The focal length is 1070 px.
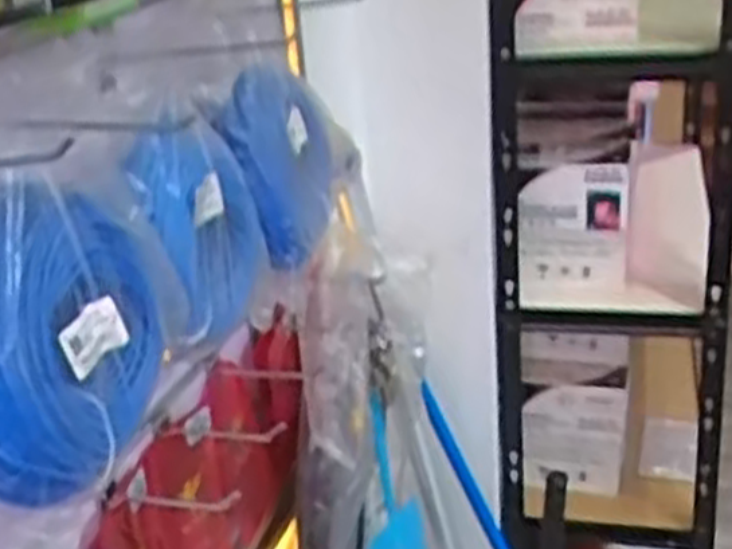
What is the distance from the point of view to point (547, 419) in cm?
156.3

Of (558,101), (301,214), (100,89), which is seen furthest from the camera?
(558,101)

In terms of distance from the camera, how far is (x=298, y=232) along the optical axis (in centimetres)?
86.7

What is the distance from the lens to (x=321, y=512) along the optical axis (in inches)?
38.35

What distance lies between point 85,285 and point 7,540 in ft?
0.482

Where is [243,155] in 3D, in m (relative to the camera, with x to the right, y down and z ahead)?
(-0.091, -0.089, 0.791)

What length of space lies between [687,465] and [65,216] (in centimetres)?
134.0

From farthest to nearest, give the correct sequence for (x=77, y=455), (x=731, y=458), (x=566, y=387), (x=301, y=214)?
1. (x=731, y=458)
2. (x=566, y=387)
3. (x=301, y=214)
4. (x=77, y=455)

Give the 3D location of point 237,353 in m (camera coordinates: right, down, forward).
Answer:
(-0.111, 0.068, 0.912)

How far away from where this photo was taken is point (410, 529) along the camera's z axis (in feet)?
4.413

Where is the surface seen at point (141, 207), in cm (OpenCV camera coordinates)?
(-13.8, -4.1, 65.2)

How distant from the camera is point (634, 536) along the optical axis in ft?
5.312

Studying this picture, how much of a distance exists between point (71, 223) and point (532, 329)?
3.187ft

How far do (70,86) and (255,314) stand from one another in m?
0.275

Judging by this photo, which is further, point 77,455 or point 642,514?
point 642,514

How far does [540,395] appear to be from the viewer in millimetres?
1533

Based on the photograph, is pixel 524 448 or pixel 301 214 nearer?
pixel 301 214

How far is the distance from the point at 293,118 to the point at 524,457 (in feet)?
2.797

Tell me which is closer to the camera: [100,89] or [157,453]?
[100,89]

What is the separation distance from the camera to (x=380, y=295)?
3.426 feet

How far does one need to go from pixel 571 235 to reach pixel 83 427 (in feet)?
2.886

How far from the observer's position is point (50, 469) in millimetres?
561

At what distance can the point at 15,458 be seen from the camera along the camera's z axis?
0.546 m
